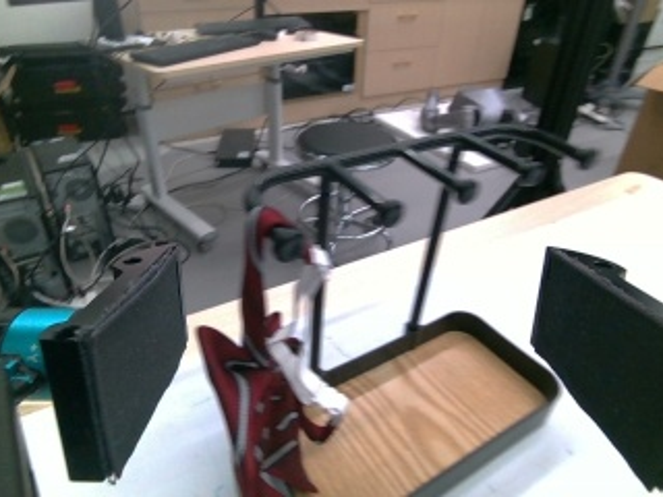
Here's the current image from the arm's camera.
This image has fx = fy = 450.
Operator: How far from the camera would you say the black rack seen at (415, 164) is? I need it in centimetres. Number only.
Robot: 22.9
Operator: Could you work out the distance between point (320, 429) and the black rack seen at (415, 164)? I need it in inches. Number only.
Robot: 6.1
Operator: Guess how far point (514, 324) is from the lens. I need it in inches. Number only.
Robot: 16.0
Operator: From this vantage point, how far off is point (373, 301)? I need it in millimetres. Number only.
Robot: 427
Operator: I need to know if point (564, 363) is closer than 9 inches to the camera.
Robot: yes
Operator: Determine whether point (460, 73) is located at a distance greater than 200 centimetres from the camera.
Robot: yes
